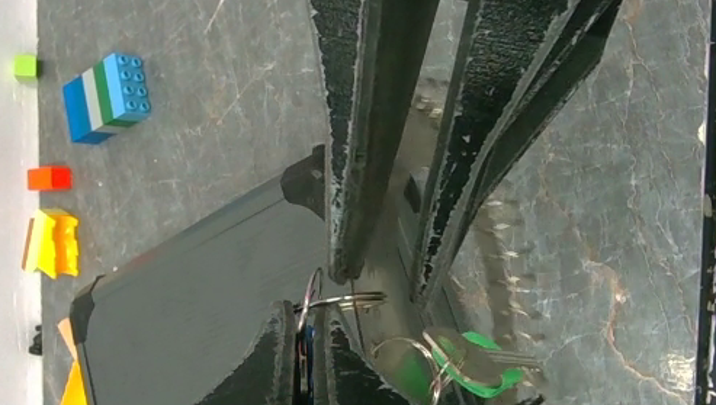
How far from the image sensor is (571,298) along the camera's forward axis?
16.50 inches

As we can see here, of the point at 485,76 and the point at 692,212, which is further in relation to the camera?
the point at 692,212

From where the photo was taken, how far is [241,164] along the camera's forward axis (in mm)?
571

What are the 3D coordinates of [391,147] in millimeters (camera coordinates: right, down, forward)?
(7, -12, 141)

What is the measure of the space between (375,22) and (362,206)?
39 mm

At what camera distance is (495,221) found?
1.462ft

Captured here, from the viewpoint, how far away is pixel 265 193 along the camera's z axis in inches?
17.03

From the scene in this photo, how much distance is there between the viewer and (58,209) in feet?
2.365

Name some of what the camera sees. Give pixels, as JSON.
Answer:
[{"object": "thin metal keyring", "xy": [346, 302]}]

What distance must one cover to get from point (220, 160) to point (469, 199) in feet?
1.602

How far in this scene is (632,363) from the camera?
0.400m

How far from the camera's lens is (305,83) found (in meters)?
0.533

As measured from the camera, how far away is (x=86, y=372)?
53.3 cm

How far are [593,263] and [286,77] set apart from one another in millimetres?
289

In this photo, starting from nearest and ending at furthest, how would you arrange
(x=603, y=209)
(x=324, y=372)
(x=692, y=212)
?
(x=324, y=372) → (x=692, y=212) → (x=603, y=209)

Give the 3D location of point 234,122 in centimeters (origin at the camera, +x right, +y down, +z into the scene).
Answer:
(-11.4, -7.3, 57.5)

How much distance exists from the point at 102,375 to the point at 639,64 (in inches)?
18.61

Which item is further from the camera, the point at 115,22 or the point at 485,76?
the point at 115,22
